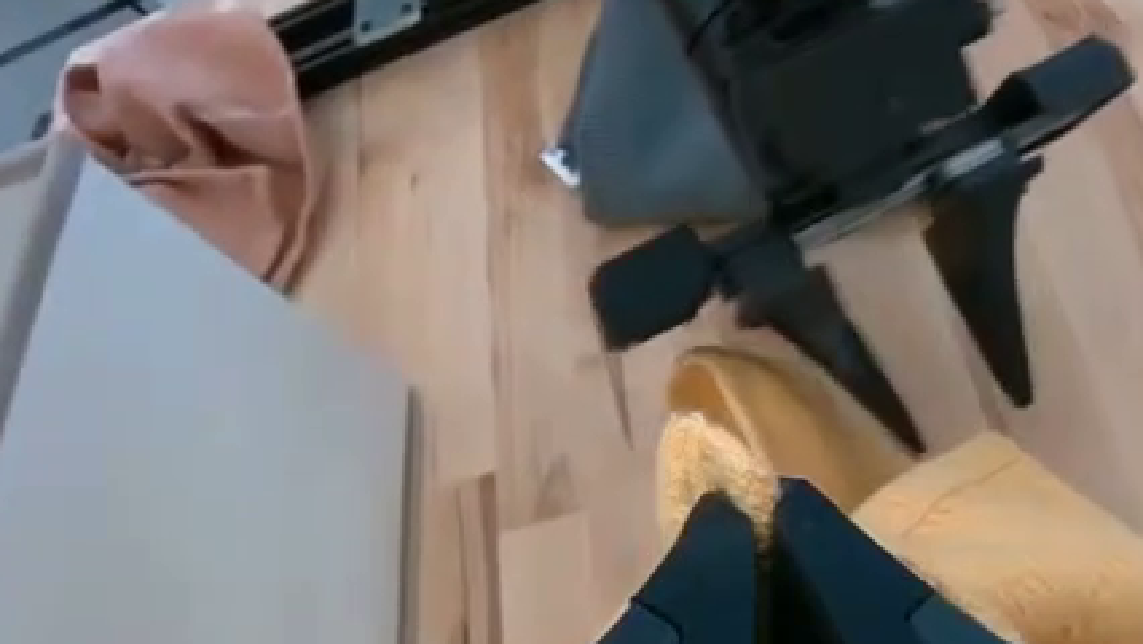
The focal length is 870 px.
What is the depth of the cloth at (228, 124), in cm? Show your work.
Actual span ~ 15.2 cm
Edges: (111, 37), (316, 189)
Apparent span = sqrt((316 - 111)**2 + (189 - 37)**2) = 255 px
Distance from the camera = focal length * actual span / apparent span = 870 * 15.2 / 255 = 51.9 cm
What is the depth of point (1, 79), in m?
2.502
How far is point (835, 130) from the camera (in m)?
0.265
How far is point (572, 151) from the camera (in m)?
0.490
